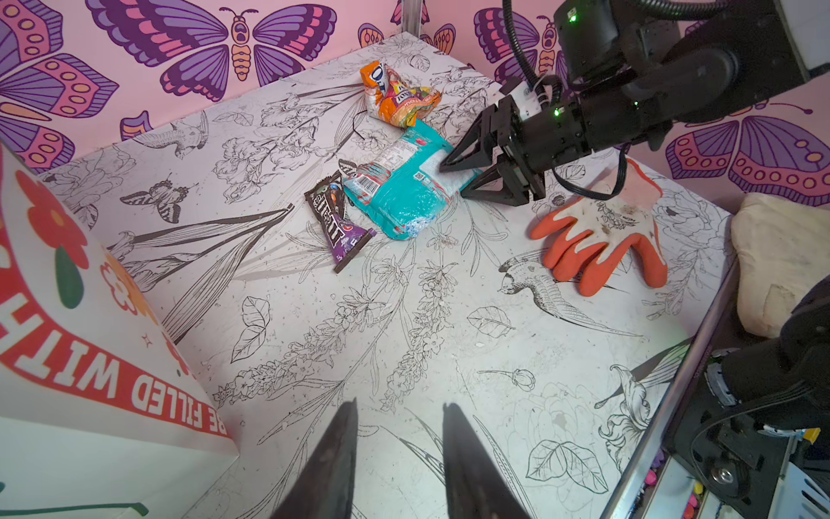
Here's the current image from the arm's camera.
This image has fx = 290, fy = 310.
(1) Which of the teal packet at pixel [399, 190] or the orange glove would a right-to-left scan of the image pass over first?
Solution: the orange glove
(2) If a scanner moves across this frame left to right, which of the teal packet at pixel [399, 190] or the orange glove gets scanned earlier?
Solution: the teal packet
